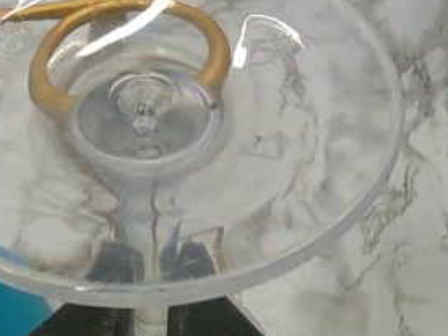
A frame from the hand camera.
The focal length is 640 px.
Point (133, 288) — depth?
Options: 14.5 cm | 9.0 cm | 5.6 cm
9.0 cm
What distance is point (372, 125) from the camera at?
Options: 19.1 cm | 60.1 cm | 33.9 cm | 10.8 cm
10.8 cm
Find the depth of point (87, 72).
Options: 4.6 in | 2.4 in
4.6 in
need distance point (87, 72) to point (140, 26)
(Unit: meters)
0.014 m
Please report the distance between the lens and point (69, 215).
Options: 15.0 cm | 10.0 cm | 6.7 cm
10.0 cm
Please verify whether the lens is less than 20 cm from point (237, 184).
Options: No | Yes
Yes
